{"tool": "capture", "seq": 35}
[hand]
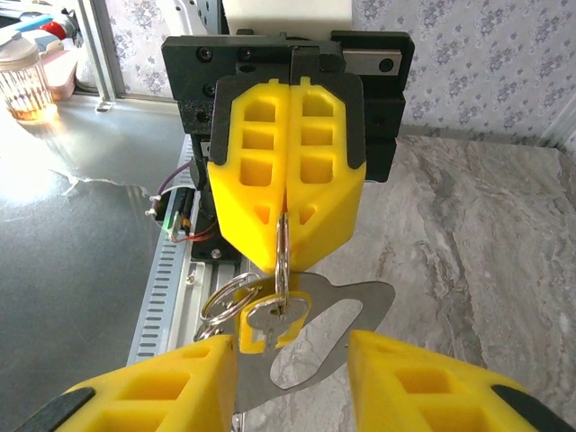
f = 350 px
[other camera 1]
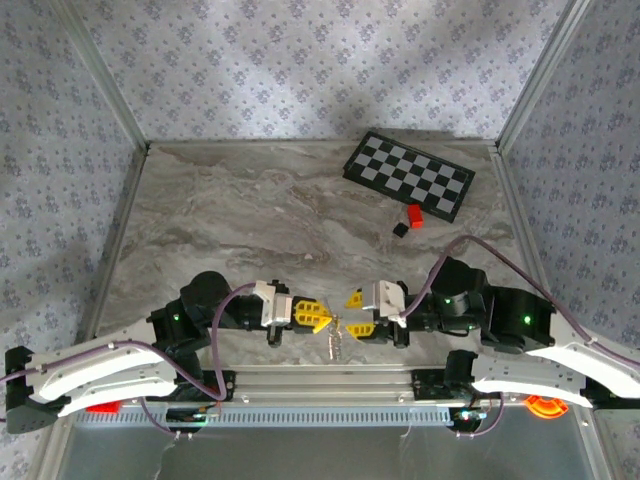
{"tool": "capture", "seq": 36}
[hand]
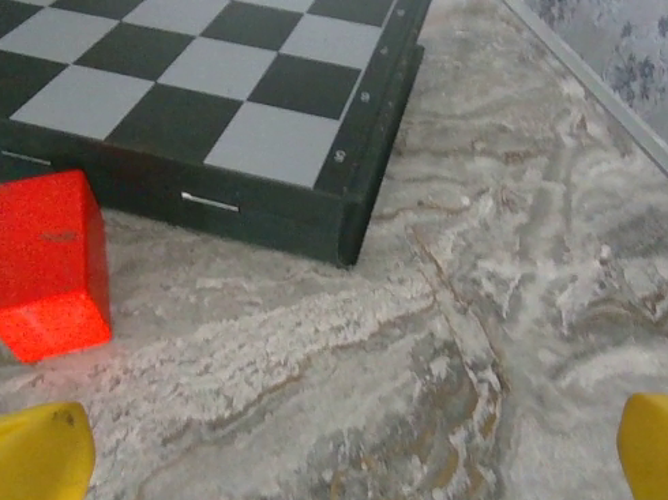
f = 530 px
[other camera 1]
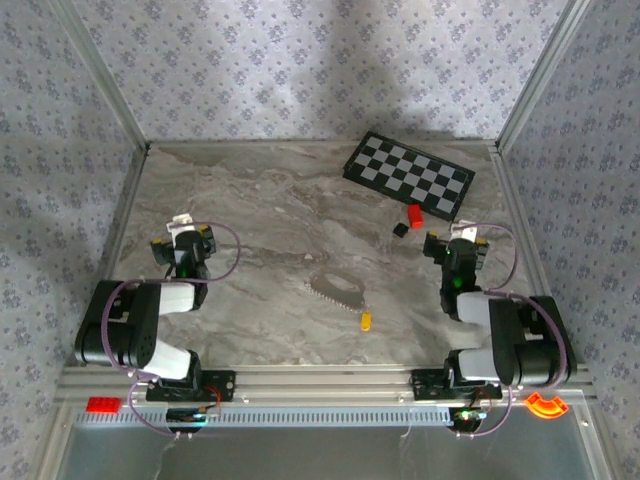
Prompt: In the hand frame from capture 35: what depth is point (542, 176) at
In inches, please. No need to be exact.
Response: 29 in.

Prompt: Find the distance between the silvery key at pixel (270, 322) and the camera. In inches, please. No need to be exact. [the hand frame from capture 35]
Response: 4 in.

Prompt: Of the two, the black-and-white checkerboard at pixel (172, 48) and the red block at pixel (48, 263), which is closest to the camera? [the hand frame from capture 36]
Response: The red block.

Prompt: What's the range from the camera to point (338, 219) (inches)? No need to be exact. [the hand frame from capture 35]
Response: 4 in.

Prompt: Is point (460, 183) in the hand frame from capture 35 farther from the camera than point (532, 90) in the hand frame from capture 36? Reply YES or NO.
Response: YES.

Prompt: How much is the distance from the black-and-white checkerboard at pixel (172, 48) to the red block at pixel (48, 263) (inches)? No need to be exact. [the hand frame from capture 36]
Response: 5 in.

